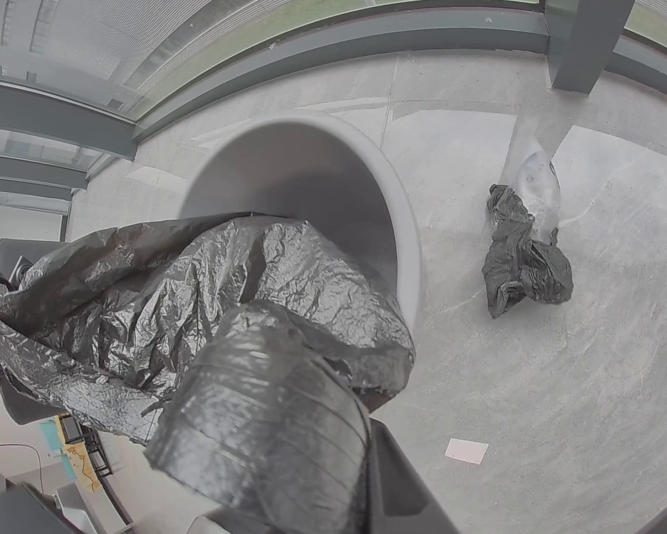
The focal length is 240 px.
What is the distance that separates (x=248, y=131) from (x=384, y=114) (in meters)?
0.299

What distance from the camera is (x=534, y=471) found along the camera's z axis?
0.216m

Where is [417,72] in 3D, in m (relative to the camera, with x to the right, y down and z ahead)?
(0.136, -0.342, 0.353)

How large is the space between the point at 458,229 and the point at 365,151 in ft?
0.801

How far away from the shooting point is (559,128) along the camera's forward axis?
0.245m

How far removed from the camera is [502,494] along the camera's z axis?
0.757 ft

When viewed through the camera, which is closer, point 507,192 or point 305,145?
point 305,145

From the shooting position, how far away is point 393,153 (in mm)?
365

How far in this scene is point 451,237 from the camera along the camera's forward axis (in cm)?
31.7

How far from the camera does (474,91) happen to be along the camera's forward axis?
30.8 centimetres

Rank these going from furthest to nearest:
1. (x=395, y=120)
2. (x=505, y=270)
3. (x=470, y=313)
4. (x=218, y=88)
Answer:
(x=218, y=88) → (x=395, y=120) → (x=470, y=313) → (x=505, y=270)

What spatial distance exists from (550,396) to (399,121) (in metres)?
0.469

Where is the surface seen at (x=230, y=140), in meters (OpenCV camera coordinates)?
(-0.082, -0.099, 0.178)

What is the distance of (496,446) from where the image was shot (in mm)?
252

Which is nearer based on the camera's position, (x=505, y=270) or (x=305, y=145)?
(x=305, y=145)

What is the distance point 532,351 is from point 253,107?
731mm

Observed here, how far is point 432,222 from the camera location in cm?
33.1

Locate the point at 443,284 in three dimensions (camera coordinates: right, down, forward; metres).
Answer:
(0.151, 0.022, 0.317)

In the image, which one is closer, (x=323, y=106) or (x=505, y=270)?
(x=505, y=270)

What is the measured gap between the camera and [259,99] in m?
0.528

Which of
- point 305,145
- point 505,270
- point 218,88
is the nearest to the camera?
point 305,145

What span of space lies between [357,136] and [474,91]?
34.2 cm

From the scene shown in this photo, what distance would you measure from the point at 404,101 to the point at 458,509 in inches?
27.32
